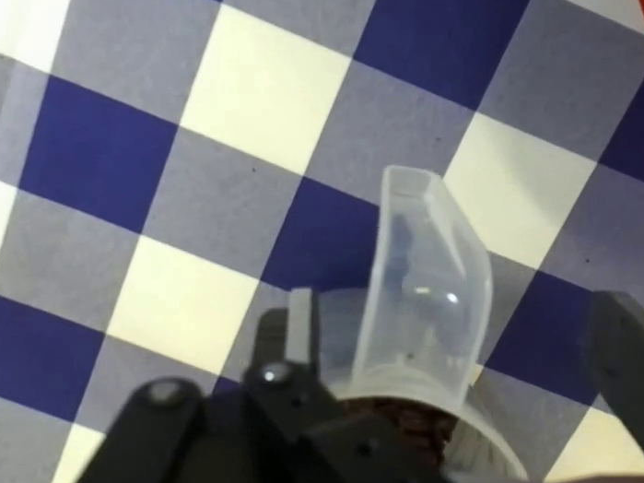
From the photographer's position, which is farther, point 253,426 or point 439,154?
point 439,154

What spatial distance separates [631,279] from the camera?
0.23 m

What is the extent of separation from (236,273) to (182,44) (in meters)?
0.08

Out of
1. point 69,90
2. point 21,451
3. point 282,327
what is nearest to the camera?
point 282,327

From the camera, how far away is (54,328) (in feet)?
0.81

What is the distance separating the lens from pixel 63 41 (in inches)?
8.39

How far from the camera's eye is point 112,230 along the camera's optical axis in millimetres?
233

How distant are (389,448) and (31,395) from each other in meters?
0.20

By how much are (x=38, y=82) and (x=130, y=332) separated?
91 millimetres

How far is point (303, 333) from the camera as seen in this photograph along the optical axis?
139 mm

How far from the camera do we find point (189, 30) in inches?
8.31

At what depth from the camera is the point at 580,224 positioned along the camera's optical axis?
227 millimetres

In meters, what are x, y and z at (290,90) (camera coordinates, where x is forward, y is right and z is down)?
(0.216, -0.010, -0.048)

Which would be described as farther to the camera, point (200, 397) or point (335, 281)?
point (335, 281)

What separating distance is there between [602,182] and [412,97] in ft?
0.23

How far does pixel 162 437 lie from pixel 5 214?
0.523 feet

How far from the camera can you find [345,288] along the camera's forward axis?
0.24 m

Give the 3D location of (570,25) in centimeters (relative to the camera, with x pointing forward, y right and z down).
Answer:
(20.7, 7.6, -6.6)

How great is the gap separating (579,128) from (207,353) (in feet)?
0.49

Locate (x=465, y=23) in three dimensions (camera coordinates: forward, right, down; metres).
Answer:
(0.208, 0.044, -0.067)

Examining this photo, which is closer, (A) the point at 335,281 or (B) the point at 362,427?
(B) the point at 362,427

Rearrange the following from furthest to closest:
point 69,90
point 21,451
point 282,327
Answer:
point 21,451, point 69,90, point 282,327

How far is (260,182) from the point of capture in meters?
0.23
